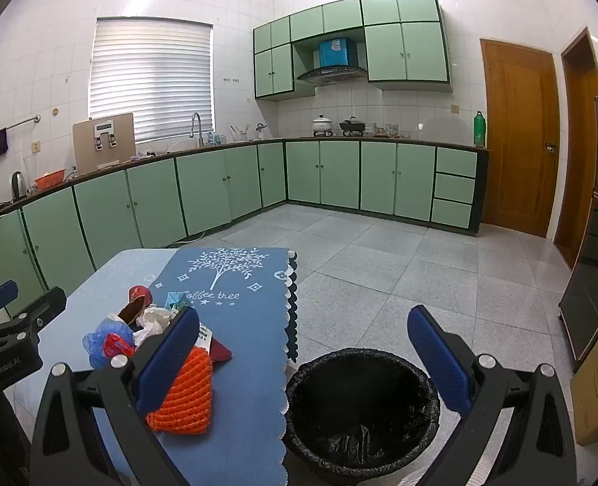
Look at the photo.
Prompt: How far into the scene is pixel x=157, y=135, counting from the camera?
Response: 78.9 inches from the camera.

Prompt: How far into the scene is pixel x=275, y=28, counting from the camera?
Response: 87.3 inches from the camera.

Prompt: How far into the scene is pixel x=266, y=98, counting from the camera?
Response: 113.3 inches from the camera.

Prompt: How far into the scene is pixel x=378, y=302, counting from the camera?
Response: 47.7 inches from the camera.

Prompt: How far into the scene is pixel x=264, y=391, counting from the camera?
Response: 11.4 inches from the camera.

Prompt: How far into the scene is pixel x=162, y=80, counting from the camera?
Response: 71.8 inches from the camera.

